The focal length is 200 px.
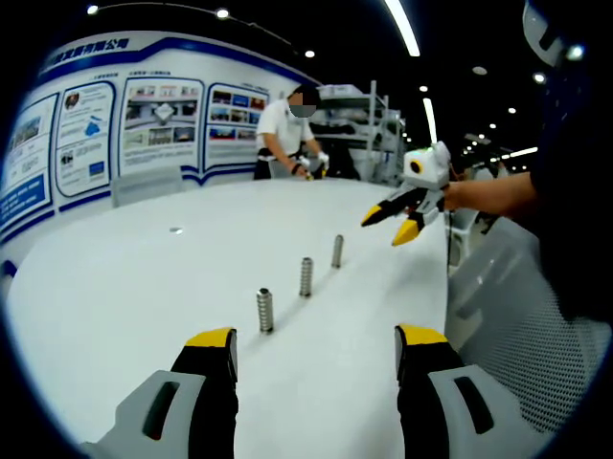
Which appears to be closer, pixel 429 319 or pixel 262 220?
pixel 429 319

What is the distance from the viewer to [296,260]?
371 millimetres

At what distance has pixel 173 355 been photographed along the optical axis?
15.0cm

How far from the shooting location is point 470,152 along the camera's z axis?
3.799m

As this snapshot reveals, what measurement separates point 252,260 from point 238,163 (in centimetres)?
245.8

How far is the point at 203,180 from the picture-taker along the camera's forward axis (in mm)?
2106

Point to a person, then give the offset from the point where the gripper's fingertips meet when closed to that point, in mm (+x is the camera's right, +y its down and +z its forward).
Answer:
(285,134), offset (-200, -817, 1276)

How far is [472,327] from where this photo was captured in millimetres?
179

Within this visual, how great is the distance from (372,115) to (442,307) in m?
2.351

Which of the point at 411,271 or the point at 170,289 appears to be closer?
the point at 170,289

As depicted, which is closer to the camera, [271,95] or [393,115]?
[271,95]

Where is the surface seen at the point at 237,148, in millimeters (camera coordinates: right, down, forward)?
(-970, -1118, 2341)

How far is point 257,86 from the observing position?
2175 millimetres

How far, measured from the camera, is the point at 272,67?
7.213 ft

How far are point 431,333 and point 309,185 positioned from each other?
1218 mm

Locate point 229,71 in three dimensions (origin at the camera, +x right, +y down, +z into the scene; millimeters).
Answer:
(-1019, -2022, 1743)

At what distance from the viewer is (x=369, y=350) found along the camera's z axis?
0.629 ft

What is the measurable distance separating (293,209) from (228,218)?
0.752 ft
